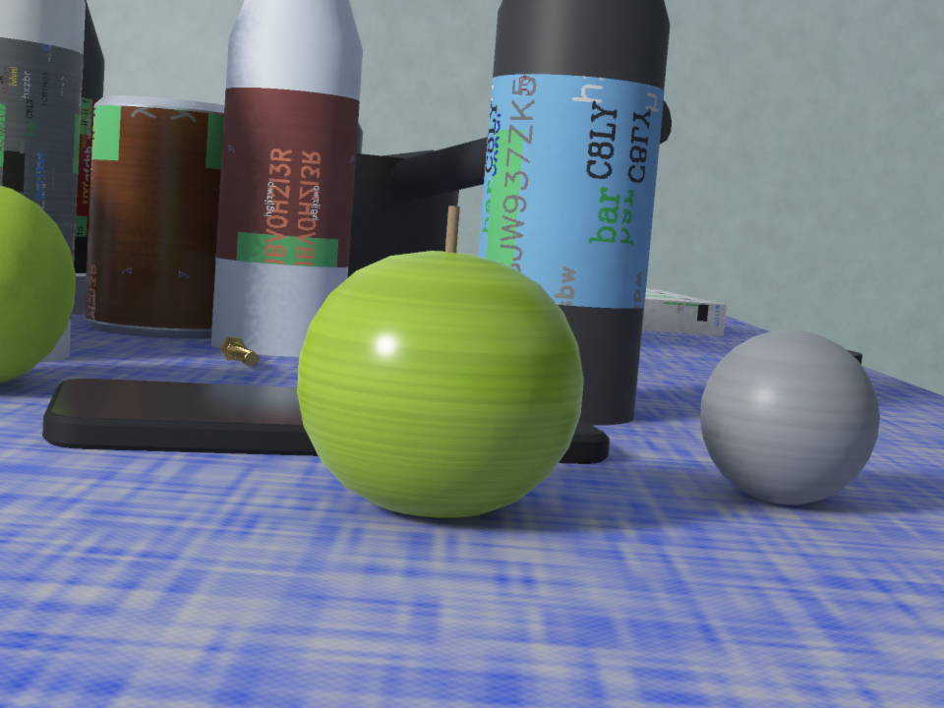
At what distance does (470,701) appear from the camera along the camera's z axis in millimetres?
176

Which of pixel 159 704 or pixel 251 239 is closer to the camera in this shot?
pixel 159 704

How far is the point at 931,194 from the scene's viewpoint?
4.016 meters

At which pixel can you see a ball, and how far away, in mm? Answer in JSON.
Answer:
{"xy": [790, 417], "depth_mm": 305}

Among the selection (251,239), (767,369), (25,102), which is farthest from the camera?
(251,239)

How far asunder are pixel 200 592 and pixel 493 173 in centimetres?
25.1

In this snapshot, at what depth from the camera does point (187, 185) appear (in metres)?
0.589

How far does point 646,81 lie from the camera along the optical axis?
0.427 metres

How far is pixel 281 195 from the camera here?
0.554m

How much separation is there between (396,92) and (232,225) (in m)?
3.373

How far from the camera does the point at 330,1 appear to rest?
0.558m

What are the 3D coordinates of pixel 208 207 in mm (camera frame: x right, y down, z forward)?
(-122, -68, 597)

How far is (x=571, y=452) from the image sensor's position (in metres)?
0.358

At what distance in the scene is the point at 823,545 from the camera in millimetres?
285

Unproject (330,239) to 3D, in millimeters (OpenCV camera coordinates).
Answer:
(-62, -51, 567)

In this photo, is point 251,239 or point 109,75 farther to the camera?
point 109,75

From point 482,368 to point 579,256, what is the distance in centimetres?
17.6

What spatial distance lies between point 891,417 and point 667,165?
11.494 feet
